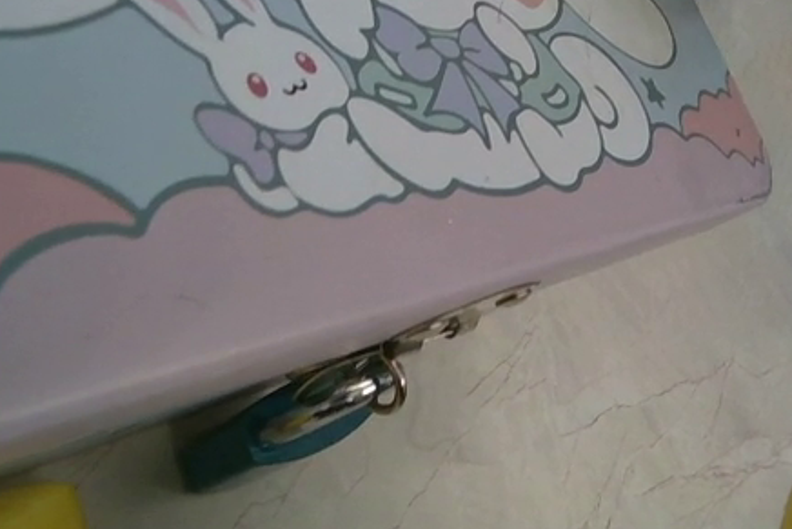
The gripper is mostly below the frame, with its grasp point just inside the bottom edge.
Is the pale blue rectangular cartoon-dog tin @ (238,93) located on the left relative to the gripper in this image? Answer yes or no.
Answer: Yes.
